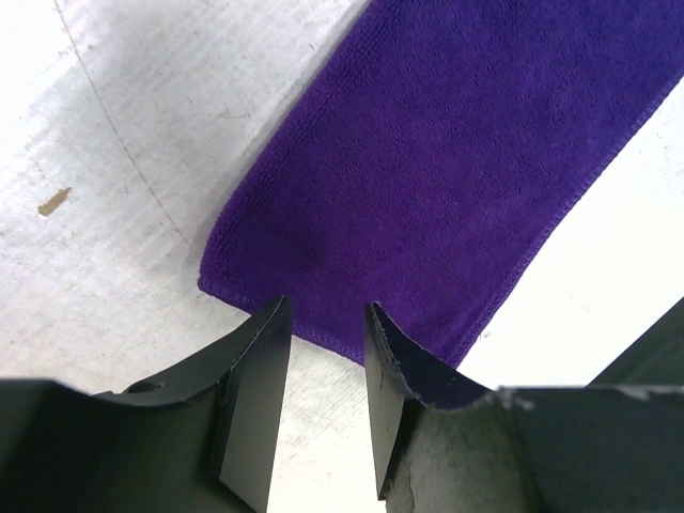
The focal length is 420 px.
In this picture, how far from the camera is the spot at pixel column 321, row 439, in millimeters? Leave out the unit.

234

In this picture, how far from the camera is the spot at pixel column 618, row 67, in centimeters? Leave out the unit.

19.2

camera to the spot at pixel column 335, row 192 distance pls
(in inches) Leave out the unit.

6.5

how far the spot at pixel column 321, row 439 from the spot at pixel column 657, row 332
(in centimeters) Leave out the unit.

29.1

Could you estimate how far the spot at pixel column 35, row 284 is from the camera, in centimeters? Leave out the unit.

14.2

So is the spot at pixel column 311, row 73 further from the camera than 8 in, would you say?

Nope.

